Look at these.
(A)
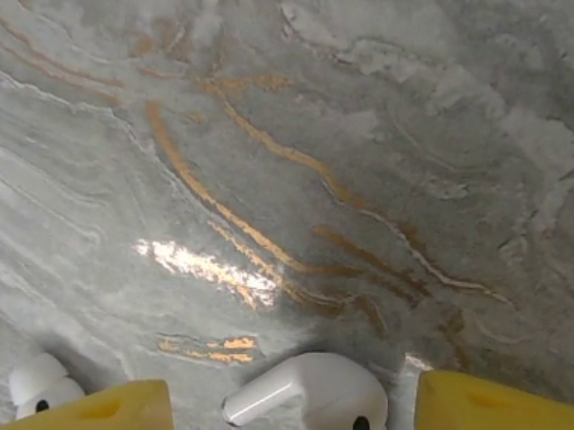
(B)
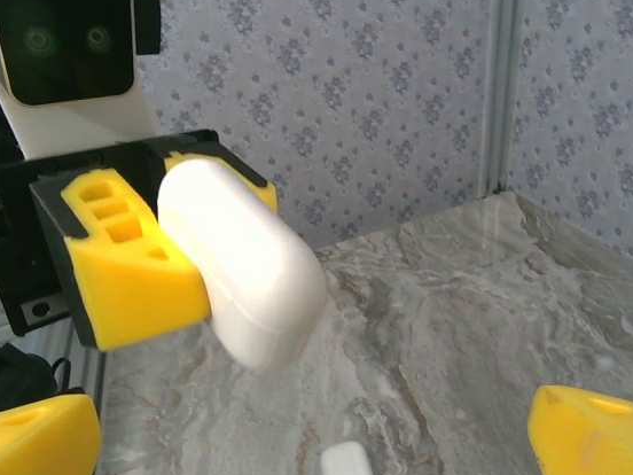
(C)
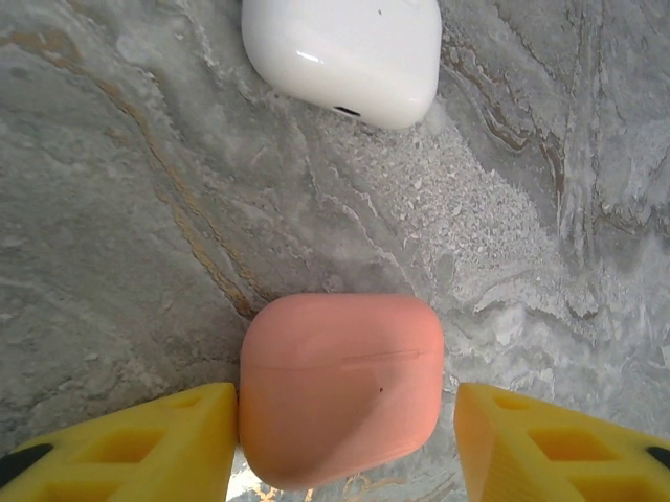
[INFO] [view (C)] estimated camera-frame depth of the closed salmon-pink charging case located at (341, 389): 9 centimetres
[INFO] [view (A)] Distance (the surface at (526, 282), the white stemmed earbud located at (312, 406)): 4 centimetres
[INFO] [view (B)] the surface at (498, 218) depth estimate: 74 centimetres
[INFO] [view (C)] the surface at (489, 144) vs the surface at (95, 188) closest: the surface at (95, 188)
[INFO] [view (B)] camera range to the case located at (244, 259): 10 centimetres
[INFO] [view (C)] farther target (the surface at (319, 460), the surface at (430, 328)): the surface at (430, 328)
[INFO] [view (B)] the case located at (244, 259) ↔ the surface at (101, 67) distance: 10 centimetres
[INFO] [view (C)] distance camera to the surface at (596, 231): 23 centimetres
